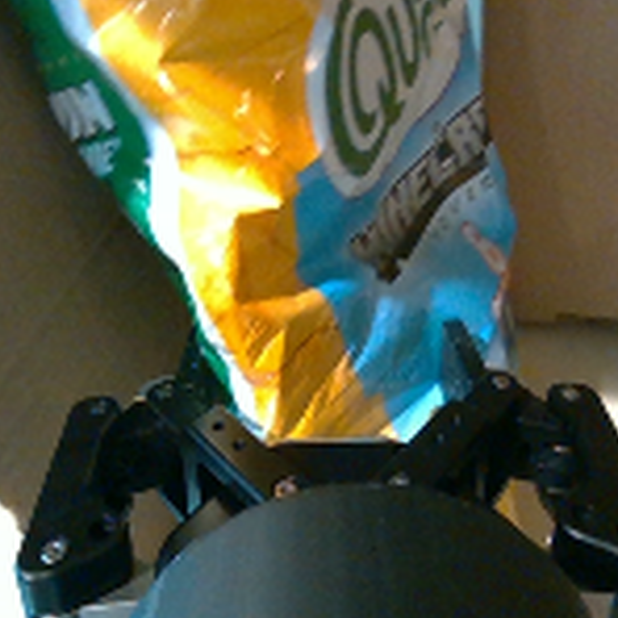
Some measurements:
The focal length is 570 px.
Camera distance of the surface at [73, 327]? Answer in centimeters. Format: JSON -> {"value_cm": 16.8}
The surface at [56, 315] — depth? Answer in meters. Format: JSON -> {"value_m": 0.162}
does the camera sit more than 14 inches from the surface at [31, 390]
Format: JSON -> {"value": false}
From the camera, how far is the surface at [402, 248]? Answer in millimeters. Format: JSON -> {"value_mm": 179}
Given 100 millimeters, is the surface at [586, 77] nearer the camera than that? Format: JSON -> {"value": false}
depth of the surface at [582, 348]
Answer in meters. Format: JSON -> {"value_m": 0.292}
